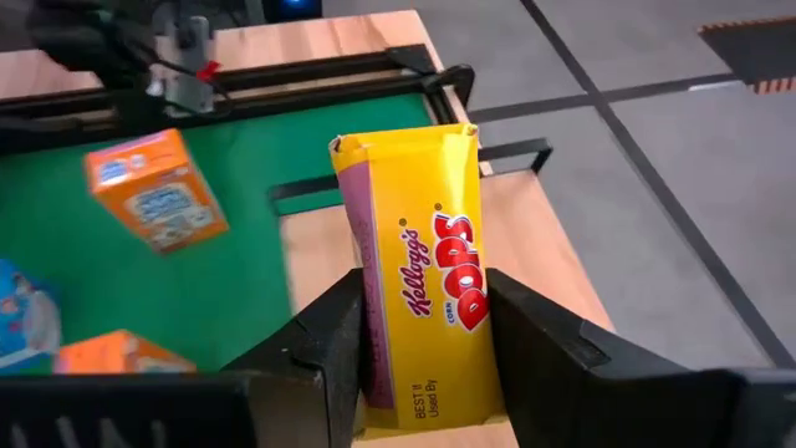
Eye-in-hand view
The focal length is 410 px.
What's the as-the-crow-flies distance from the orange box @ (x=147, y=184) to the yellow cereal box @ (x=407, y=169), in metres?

Around 0.318 m

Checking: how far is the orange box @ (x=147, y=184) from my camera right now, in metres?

Around 0.332 m

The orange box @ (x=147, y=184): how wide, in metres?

Around 0.077 m

